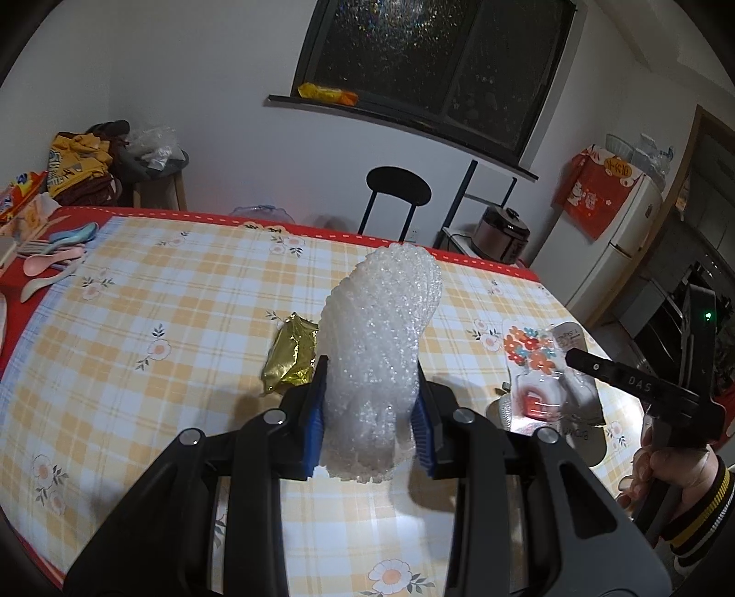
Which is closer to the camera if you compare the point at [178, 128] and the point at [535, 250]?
The point at [178, 128].
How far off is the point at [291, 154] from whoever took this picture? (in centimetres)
108.1 centimetres.
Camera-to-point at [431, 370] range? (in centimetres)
35.6 centimetres.
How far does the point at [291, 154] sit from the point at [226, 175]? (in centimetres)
30.3 centimetres.
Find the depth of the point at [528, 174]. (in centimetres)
143.7 centimetres.
